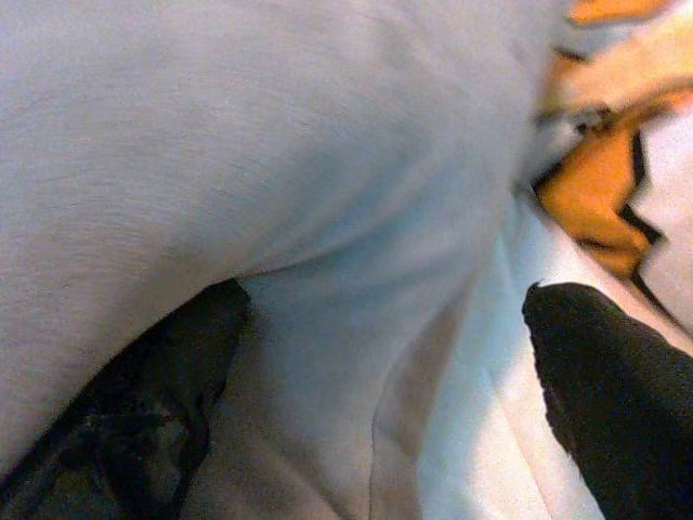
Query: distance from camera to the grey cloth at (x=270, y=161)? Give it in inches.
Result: About 2.8 in from the camera.
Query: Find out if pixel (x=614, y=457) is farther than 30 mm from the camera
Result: yes
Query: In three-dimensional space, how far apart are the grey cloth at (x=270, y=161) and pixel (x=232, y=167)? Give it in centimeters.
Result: 0.6 cm or so.
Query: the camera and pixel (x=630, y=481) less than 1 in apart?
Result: no
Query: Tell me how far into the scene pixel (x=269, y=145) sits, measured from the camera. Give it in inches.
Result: Depth: 2.8 in.
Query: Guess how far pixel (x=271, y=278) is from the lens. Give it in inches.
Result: Estimated at 4.1 in.
